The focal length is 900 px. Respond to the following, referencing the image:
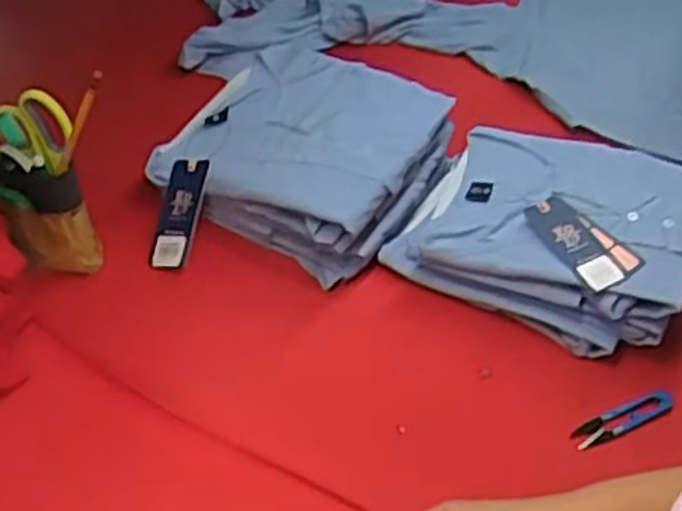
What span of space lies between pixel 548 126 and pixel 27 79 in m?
0.860

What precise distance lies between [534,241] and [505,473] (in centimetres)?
24.1

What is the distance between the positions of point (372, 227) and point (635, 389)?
296mm

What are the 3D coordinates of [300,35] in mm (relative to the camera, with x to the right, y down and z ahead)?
(-56, -304, 1246)

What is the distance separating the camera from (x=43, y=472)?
2.494 feet

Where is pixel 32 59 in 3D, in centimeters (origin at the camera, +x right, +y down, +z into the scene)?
(-49.6, -31.5, 146.1)

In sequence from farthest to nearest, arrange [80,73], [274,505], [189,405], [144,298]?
[80,73], [144,298], [189,405], [274,505]

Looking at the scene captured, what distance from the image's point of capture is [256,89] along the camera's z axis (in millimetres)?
1021

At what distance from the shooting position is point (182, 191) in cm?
96.1

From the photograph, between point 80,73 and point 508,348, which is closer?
point 508,348

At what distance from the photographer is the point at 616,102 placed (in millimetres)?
1204

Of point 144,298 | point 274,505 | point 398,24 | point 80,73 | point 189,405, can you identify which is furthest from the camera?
point 80,73

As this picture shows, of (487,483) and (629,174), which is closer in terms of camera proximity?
(487,483)

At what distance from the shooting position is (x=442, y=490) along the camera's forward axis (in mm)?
756

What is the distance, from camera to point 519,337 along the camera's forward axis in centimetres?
87.5

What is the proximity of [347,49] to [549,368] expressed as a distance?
1.900 feet

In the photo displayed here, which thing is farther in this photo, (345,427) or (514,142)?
(514,142)

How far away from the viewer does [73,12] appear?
55.10 inches

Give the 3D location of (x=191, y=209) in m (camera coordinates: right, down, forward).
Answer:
(-0.158, -0.049, 0.955)

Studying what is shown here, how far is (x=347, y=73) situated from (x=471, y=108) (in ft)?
0.686

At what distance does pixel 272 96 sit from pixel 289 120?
51 millimetres

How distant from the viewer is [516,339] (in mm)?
871

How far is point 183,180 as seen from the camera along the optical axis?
38.06 inches
